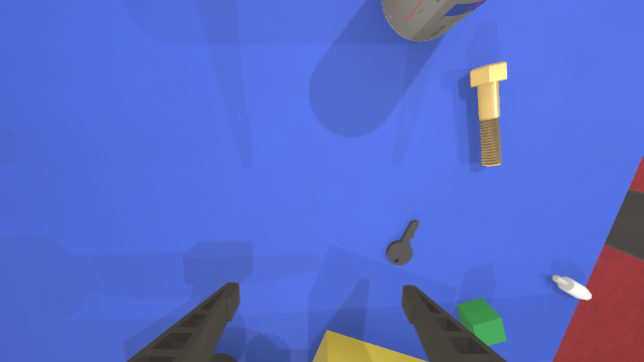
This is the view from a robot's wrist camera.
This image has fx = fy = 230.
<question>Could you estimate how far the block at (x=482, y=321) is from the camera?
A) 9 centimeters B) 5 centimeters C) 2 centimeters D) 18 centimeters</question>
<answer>D</answer>
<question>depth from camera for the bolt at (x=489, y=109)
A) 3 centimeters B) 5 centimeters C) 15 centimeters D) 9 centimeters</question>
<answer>C</answer>
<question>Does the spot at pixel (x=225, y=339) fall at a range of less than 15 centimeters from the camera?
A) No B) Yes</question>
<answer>A</answer>
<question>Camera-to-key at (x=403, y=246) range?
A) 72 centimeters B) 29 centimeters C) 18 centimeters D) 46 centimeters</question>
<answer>C</answer>
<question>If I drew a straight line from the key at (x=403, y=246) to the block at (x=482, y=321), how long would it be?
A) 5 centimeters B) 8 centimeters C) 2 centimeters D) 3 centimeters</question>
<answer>B</answer>
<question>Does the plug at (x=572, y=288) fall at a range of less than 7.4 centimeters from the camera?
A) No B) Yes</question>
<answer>A</answer>
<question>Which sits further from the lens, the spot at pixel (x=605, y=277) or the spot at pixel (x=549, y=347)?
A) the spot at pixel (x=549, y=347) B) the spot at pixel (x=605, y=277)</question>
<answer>B</answer>
